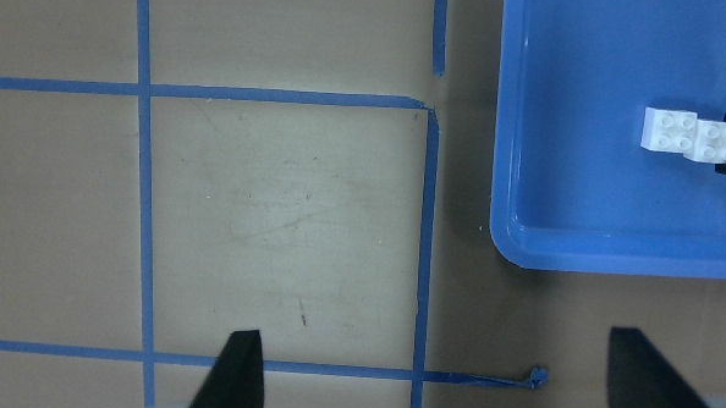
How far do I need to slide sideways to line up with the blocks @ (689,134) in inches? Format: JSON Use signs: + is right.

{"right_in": 8.5}

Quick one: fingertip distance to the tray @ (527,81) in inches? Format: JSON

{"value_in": 12.8}

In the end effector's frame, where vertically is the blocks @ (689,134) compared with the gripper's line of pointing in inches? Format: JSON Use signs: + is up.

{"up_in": 1.0}

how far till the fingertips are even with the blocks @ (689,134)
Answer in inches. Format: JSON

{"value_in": 11.0}

